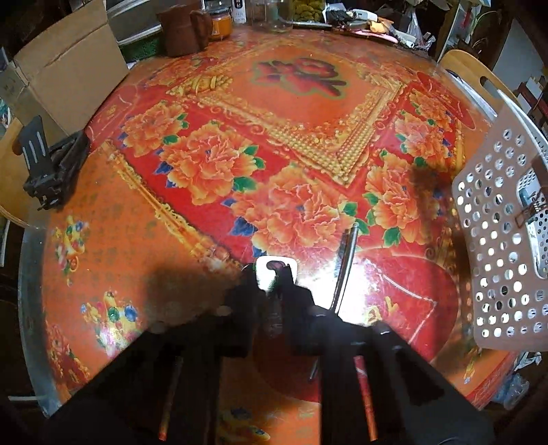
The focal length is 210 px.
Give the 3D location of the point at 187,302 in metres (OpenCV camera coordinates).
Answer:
(-0.060, 0.064, 0.138)

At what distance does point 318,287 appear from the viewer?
5.58 inches

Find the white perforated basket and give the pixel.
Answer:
(496,239)

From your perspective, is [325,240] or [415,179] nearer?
[325,240]

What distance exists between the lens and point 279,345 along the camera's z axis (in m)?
0.12

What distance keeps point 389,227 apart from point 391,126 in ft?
0.45

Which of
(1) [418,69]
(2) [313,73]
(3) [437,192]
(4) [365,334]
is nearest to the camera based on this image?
(4) [365,334]

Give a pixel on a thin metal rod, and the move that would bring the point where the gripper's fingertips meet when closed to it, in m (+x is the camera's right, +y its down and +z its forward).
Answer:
(346,270), offset (0.056, 0.005, 0.011)

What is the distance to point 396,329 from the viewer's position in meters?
0.12

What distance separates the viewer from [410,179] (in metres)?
0.18

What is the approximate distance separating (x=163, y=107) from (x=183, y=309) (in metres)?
0.24

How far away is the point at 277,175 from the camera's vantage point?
18.0 cm

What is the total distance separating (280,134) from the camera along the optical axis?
0.20 meters

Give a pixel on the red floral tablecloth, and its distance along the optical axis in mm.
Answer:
(212, 164), 186 mm

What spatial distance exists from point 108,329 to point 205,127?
22.3 centimetres

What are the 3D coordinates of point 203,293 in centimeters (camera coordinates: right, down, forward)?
(-4.7, 5.7, 14.1)

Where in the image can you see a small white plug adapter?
(271,271)

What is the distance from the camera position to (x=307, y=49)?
296 mm

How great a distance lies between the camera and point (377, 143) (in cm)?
19.5

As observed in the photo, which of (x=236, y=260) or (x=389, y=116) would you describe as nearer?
(x=236, y=260)

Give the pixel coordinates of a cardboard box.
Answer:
[69, 65]

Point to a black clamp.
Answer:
(51, 168)

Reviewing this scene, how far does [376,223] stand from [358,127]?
0.11 m
